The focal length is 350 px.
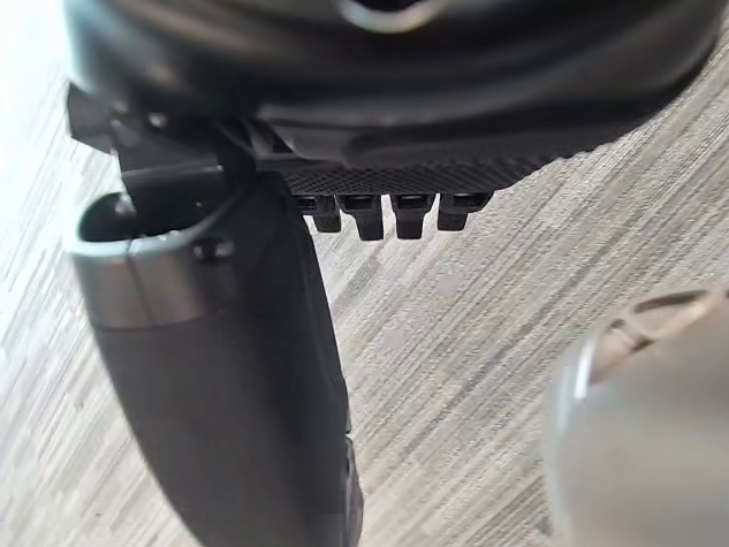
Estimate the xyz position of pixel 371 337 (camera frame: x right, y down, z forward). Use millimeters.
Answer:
(15, 124, 660)

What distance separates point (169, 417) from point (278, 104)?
4.4cm

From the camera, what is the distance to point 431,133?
0.165 ft

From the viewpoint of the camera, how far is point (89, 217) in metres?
0.05

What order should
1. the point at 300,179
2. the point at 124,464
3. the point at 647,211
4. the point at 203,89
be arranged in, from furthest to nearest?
1. the point at 124,464
2. the point at 647,211
3. the point at 300,179
4. the point at 203,89

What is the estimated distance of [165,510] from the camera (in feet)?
2.75

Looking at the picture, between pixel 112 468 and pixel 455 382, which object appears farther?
pixel 112 468

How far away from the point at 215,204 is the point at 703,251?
2.069 ft

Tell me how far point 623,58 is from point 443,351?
583 mm

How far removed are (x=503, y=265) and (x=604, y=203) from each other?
6.65 inches

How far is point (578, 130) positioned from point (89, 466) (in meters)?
1.39

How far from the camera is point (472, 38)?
0.04 metres

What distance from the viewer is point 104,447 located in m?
0.98

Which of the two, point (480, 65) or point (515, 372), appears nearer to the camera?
point (480, 65)

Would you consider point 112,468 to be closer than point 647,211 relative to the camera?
No

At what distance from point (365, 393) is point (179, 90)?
2.158ft

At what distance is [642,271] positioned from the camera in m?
0.48

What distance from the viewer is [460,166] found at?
72 mm

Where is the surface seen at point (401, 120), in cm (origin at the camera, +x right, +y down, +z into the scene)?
(0.5, -2.1, 4.8)

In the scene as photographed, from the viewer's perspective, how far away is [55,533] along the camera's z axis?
3.418 ft

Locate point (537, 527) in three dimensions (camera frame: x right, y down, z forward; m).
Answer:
(0.256, 0.377, 0.498)

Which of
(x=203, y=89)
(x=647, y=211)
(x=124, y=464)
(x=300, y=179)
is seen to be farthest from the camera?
(x=124, y=464)

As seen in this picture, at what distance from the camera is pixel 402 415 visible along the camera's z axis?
61.3 cm
